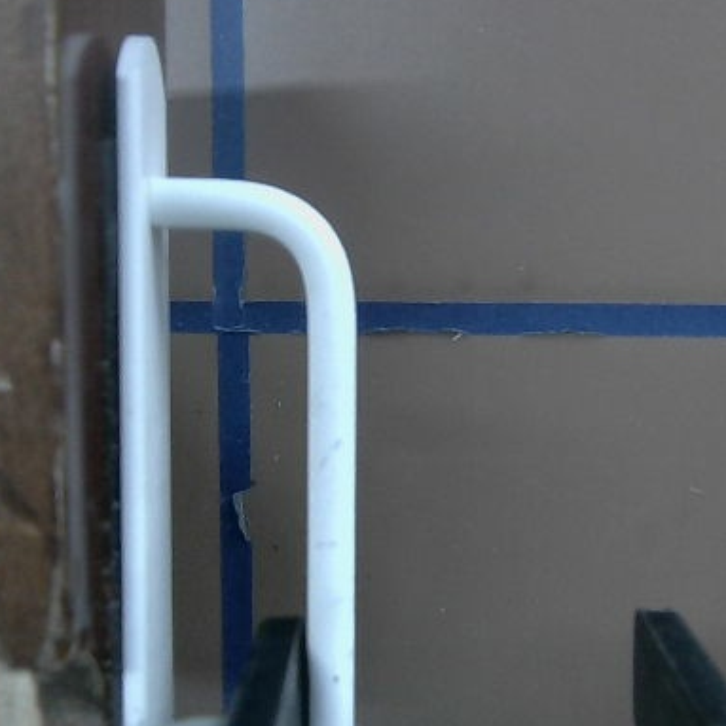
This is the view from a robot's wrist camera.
the white handle relative to the jaws, all three axes please
Use a full sentence.
To land the fingertips on the white handle, translate the gripper 4.9 cm to the left, 8.1 cm up and 2.2 cm back.
